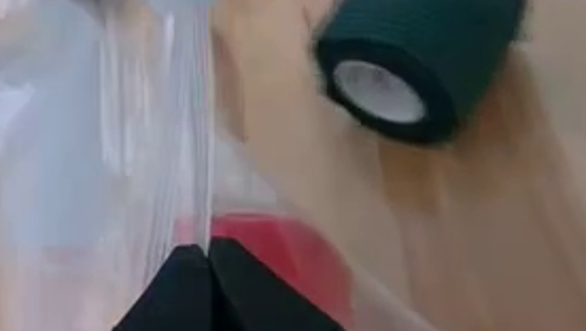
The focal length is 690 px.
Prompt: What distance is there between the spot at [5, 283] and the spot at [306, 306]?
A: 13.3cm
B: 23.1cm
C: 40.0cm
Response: B

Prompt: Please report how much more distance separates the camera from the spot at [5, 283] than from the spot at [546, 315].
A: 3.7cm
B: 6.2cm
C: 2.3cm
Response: B

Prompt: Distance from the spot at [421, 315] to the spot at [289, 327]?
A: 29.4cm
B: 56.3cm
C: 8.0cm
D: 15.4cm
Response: D

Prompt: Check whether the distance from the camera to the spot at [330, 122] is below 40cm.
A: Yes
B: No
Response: A

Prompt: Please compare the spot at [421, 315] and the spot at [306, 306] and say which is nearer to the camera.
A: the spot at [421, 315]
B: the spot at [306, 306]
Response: B

